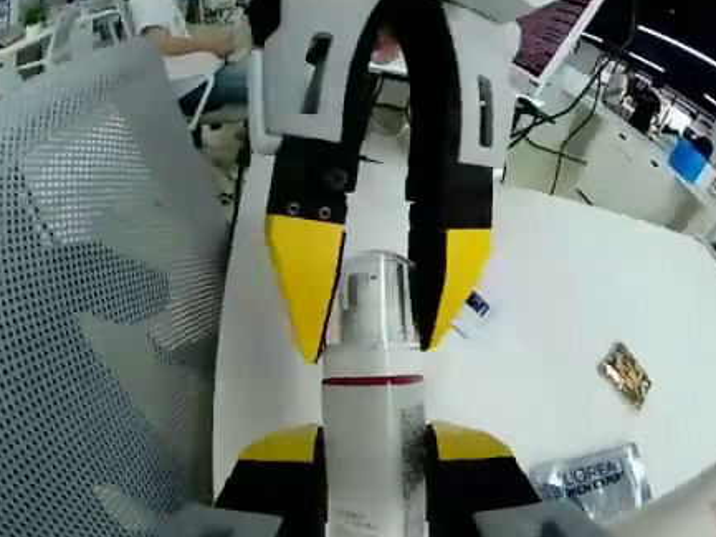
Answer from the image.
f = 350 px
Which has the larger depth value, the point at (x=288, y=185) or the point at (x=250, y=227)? The point at (x=250, y=227).
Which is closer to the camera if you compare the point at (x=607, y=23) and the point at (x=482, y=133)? The point at (x=482, y=133).
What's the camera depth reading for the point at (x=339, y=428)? 0.100 meters.
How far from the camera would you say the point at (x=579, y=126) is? 2.787 meters.
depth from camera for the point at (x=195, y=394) 0.183 meters.
